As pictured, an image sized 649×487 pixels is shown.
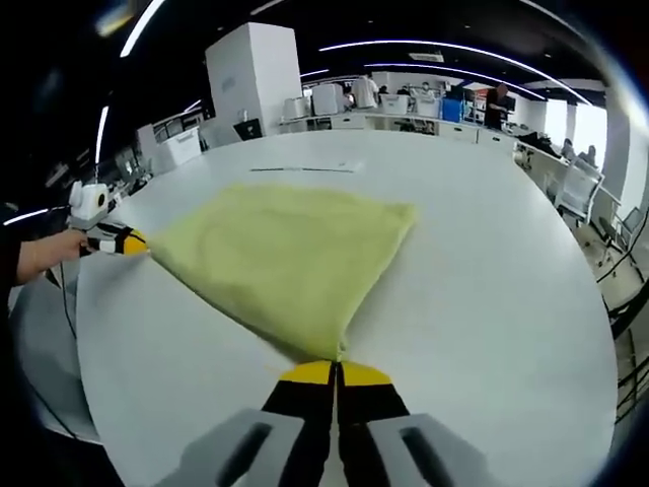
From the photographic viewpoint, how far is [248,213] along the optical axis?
0.284 meters

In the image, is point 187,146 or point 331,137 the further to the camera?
point 187,146

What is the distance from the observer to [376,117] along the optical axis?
6.901 feet

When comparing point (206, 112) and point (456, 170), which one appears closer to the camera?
point (456, 170)

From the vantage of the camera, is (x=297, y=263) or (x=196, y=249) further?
(x=196, y=249)

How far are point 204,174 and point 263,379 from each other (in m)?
0.747

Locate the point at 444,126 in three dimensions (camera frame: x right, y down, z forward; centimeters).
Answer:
(105.5, -127.6, 152.2)

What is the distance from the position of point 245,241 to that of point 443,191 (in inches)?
11.84

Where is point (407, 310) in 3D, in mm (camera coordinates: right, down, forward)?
(56, 38, 151)

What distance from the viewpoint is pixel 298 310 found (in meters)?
0.146

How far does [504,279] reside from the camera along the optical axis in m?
0.157

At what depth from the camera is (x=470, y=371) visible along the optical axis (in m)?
0.106

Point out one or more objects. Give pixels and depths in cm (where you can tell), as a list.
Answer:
- cloth (294,254): 19.5 cm
- tall white cabinet (251,81)
- blue bin (448,108): 148.4 cm

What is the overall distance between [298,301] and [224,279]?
0.265ft

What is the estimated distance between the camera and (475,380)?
101 mm

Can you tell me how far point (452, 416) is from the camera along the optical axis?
0.087m

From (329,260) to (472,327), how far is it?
0.130 m

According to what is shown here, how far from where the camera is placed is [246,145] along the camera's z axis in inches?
37.22
